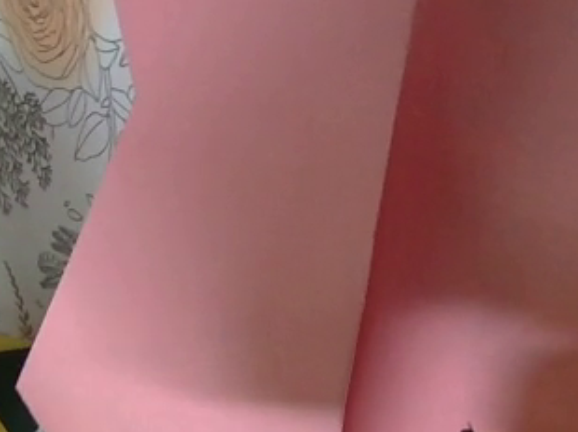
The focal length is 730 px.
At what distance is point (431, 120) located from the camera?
0.303 feet

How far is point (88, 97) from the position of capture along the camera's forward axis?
148 millimetres

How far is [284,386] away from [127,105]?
6.6 centimetres

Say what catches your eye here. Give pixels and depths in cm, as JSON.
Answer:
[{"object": "paper plane", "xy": [435, 175], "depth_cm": 9.4}]

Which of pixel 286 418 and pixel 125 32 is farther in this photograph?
pixel 125 32

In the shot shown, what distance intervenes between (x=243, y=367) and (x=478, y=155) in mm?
43

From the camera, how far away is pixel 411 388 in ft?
0.355

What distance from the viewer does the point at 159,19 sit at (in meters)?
0.124

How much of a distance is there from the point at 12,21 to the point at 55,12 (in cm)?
2.0

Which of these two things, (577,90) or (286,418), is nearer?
(577,90)

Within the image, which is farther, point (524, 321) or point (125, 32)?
point (125, 32)

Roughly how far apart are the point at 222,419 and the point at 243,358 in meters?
0.013

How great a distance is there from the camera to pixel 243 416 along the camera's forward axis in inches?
4.18

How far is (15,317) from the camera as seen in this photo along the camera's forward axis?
207mm

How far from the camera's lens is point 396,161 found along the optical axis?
0.098 meters

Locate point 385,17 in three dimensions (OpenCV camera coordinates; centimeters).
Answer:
(1.1, -2.3, 8.4)

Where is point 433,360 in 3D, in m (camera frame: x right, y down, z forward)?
(0.020, 0.020, 0.104)

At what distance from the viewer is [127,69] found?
0.135 meters
